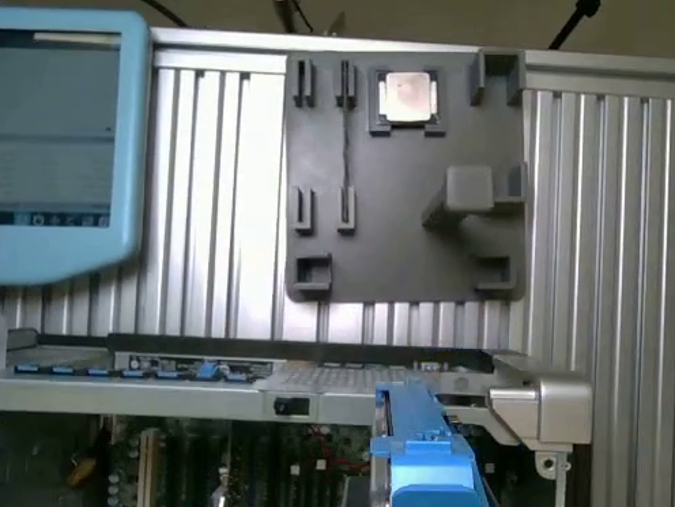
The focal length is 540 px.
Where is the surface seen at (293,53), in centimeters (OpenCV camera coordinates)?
(-3.8, -17.4, 48.5)

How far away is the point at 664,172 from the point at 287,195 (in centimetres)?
33.9

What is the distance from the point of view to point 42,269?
43.2 centimetres

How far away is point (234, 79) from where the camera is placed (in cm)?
48.7

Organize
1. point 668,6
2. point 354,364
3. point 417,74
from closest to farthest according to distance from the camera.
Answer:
point 354,364, point 417,74, point 668,6

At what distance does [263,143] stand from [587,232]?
29.6cm

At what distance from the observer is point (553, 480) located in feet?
0.952

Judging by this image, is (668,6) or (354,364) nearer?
(354,364)

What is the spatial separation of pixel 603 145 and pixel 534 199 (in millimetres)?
81

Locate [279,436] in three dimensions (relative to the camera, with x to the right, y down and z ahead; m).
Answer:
(-0.048, 0.151, 0.437)

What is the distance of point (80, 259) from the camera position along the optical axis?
1.418 feet

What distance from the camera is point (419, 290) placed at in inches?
17.99

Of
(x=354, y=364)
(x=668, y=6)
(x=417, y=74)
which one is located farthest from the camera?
(x=668, y=6)

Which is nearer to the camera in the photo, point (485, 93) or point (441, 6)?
point (485, 93)

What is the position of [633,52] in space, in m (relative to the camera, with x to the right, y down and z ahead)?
(0.750, -0.509, 1.333)

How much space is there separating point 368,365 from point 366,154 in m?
0.181

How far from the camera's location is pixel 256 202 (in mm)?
476

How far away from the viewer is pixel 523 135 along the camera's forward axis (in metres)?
0.467

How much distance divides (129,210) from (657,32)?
1.431 meters

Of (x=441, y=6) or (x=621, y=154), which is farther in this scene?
(x=441, y=6)

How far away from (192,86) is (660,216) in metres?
0.431

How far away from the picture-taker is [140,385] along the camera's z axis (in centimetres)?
29.6

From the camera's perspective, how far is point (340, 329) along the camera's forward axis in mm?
461
